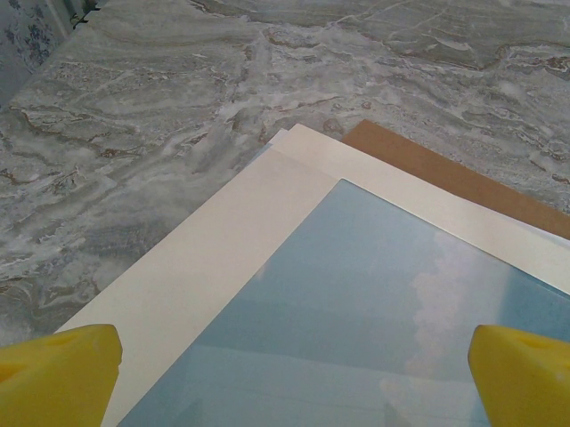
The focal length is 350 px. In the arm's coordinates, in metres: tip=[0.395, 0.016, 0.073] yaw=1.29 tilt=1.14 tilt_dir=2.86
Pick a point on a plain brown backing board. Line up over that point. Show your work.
Plain brown backing board: at (370, 138)
Going straight down, the gripper lands at: (294, 391)
Gap right in the image ~ 0.049 m
Gap up in the image ~ 0.146 m
Image right, in the arm's axes = (cos(yaw), sin(yaw)) = (cos(1.29), sin(1.29)) = (0.277, 0.961)
Image up, in the arm's axes = (-sin(yaw), cos(yaw)) = (-0.961, 0.277)
Move = gap right * image right + gap up * image up = 0.049 * (0.277, 0.961) + 0.146 * (-0.961, 0.277) = (-0.127, 0.088) m
New position = tip + move = (0.395, 0.016) + (-0.127, 0.088) = (0.268, 0.104) m
Length of the move = sqrt((-0.127)**2 + 0.088**2) = 0.155 m
Lined up already (within 0.02 m)? 0.155 >= 0.02, so no
